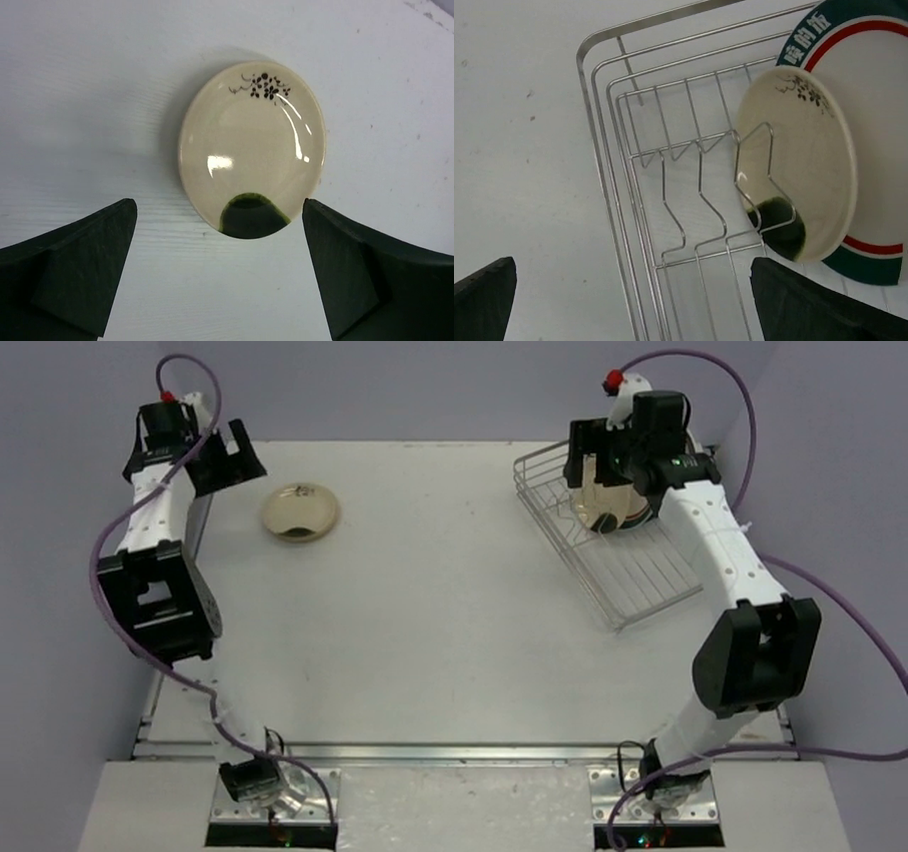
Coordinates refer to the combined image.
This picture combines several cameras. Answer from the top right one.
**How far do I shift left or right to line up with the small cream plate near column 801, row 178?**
13 cm to the right

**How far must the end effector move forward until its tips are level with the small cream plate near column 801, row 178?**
13 cm

